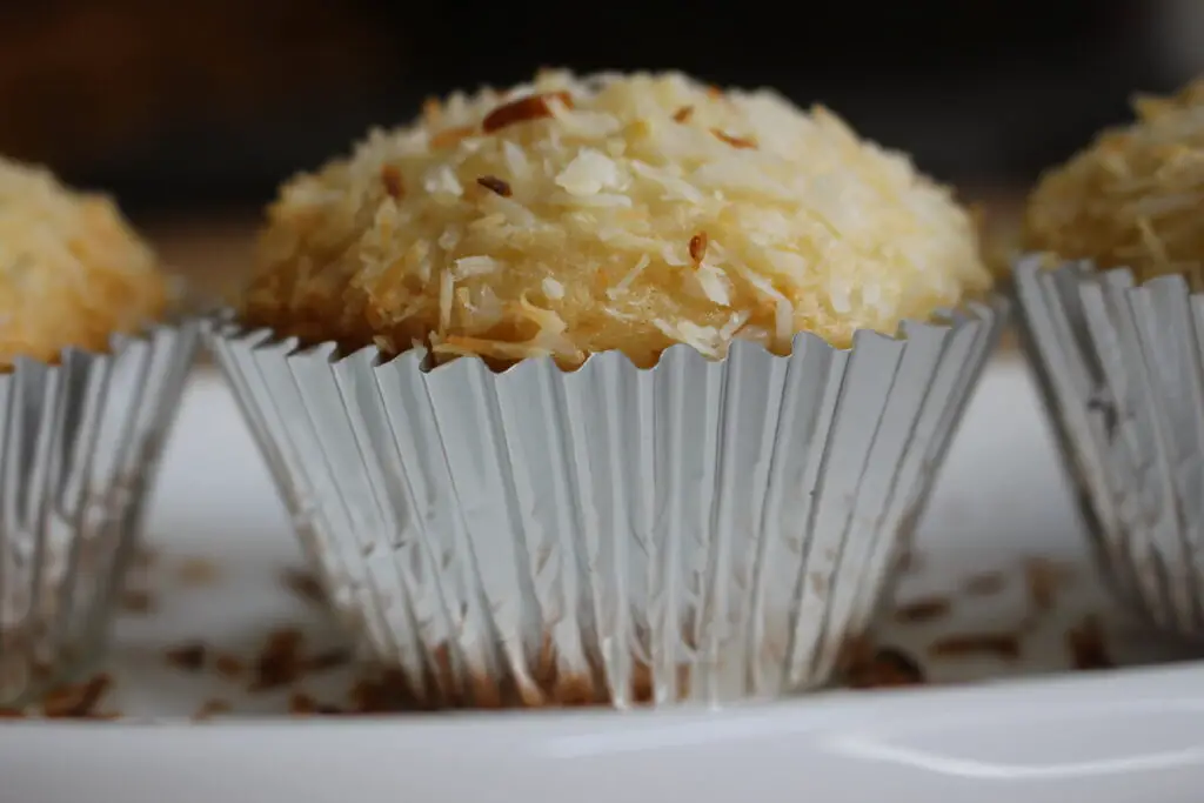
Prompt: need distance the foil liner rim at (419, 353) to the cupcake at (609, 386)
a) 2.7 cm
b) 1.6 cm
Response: b

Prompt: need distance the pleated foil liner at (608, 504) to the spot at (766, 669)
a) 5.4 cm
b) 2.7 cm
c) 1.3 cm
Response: b

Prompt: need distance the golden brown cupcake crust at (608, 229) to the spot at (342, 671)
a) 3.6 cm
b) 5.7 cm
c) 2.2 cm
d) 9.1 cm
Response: b

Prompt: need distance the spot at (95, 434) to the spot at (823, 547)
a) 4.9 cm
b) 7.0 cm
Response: b

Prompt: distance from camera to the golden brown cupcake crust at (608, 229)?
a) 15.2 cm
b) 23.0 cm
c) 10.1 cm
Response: a

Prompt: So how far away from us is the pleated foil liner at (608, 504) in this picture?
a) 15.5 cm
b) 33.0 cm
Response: a

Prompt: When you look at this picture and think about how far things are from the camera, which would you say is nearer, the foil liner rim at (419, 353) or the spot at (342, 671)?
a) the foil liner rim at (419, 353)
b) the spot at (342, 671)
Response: a

